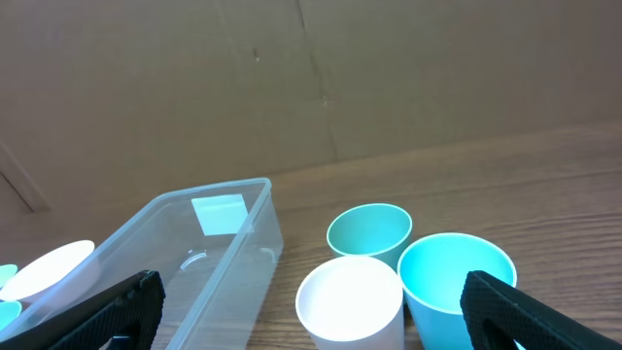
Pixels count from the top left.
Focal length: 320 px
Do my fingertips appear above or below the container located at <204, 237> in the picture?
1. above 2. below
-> 2
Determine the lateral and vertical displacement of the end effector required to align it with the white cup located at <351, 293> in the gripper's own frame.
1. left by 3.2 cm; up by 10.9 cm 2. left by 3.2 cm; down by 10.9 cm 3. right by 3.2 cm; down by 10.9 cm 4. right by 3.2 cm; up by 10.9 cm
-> 3
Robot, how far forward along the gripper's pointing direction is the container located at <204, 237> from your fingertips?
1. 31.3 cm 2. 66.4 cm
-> 1
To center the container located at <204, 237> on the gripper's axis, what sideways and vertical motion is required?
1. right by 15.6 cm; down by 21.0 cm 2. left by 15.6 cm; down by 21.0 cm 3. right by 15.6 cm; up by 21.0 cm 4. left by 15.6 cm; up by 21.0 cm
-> 2
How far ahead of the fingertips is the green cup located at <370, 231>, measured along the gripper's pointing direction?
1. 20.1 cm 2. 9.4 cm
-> 1
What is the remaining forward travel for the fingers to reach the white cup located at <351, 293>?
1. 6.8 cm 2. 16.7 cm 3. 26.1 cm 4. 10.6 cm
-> 4
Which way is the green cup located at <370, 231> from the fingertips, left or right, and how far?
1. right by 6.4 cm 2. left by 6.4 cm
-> 1
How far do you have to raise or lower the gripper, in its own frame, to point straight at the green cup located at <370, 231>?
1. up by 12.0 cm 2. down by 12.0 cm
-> 2
